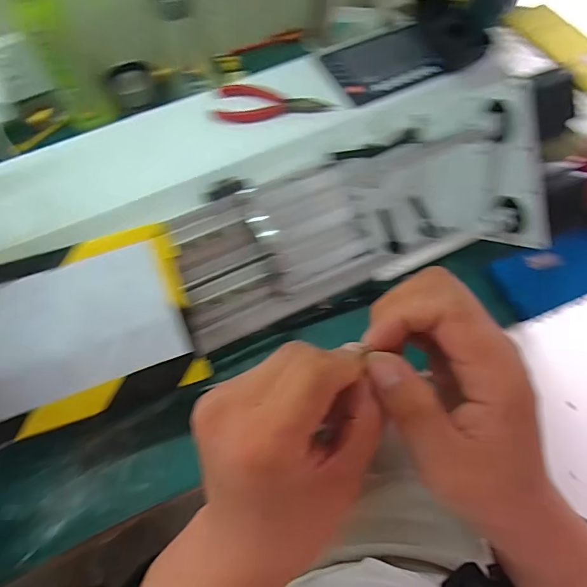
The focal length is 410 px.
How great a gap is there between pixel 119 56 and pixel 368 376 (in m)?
0.597

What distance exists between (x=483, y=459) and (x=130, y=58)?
65.5 cm

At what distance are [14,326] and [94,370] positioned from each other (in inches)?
2.94

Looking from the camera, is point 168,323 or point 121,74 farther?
point 121,74

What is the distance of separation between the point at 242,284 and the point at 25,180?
0.219 metres

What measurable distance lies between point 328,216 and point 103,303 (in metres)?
0.232

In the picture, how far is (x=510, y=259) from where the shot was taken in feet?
1.562

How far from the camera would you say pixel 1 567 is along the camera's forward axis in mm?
376

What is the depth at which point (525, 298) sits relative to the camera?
466 millimetres

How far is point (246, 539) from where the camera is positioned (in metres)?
0.190

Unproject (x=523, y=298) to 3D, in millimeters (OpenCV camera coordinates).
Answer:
(263, 5, 465)

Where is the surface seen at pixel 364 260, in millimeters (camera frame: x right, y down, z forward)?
(78, -36, 445)

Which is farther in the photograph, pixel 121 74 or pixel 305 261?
pixel 121 74

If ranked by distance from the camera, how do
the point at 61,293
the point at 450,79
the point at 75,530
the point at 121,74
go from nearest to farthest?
the point at 61,293 → the point at 75,530 → the point at 450,79 → the point at 121,74

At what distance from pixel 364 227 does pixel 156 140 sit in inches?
9.08

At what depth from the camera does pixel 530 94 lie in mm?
309

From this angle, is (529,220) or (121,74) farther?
(121,74)

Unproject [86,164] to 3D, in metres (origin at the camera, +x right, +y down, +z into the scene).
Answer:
(-0.197, -0.123, 0.385)

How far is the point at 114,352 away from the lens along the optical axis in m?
0.358

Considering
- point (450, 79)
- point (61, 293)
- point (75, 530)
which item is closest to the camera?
point (61, 293)

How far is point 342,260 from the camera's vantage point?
0.444 metres

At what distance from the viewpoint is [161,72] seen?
0.600 meters

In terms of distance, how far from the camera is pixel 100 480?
1.308 ft
